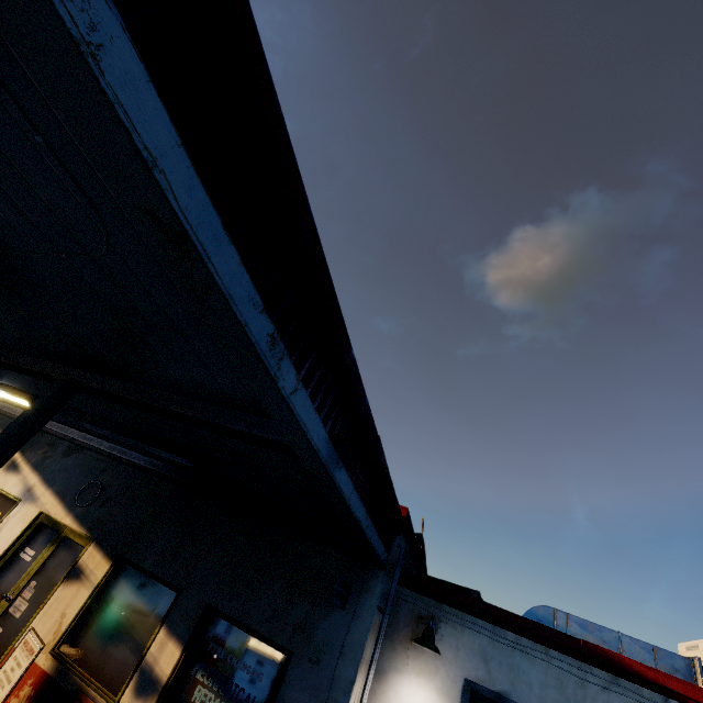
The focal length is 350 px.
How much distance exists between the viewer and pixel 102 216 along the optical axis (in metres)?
2.05

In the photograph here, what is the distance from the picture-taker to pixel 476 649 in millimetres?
5551

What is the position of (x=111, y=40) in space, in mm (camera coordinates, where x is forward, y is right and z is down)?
(1088, -743, -964)

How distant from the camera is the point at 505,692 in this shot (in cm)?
518

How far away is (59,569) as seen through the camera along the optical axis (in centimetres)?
700

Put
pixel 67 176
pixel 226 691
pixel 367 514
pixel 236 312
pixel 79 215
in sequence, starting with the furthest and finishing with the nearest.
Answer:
pixel 226 691 → pixel 367 514 → pixel 79 215 → pixel 67 176 → pixel 236 312

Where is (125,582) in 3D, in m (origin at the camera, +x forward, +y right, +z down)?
(6.52, -4.19, 4.29)

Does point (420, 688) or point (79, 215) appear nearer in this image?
point (79, 215)

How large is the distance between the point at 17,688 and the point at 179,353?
7.19m

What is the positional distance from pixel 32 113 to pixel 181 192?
102 centimetres

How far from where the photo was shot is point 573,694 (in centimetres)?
502

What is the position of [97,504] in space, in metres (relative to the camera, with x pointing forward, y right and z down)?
(7.72, -5.58, 3.36)

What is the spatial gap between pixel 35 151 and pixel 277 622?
6.54 metres

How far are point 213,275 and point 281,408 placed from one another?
3.59ft

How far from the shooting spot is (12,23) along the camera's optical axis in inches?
40.6

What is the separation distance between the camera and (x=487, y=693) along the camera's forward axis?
5.29m

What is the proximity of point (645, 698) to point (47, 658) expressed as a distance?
9222 mm

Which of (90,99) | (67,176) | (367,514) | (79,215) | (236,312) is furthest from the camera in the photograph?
(367,514)

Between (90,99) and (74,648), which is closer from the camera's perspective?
(90,99)

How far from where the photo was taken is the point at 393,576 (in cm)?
594

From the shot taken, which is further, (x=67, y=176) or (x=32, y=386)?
(x=32, y=386)

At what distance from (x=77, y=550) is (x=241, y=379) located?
734cm

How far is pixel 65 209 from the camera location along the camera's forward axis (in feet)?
7.00
